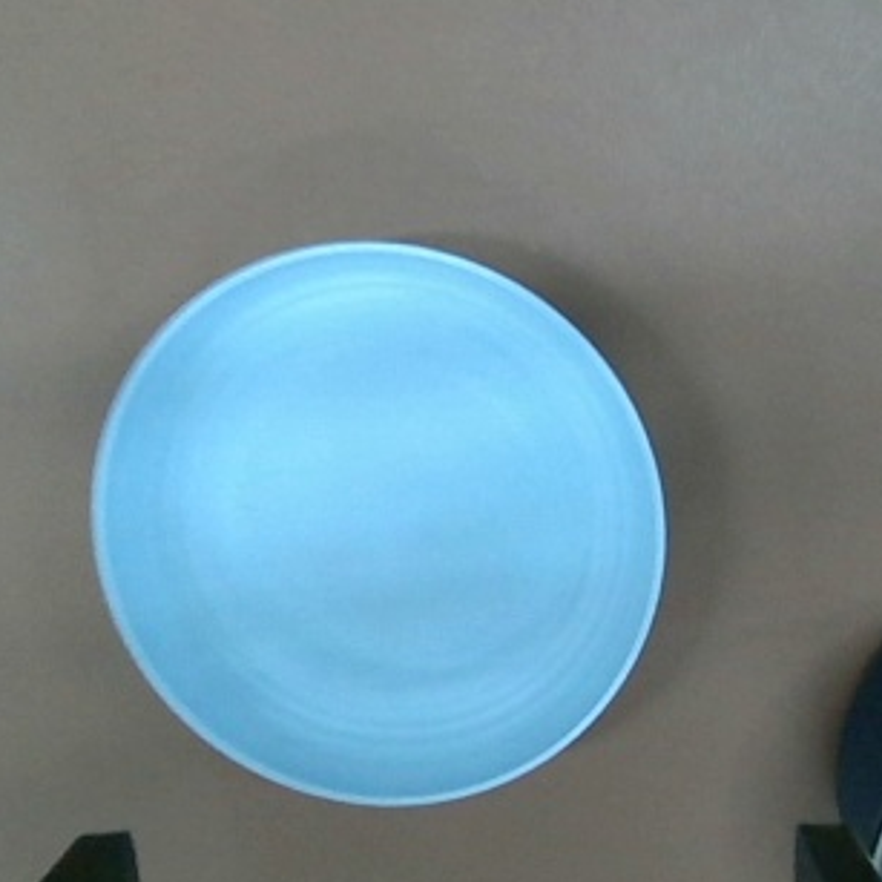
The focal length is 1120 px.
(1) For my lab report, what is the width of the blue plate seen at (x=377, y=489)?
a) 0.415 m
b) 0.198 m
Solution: b
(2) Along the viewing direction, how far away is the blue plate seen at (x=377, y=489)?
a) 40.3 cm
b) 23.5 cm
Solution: a
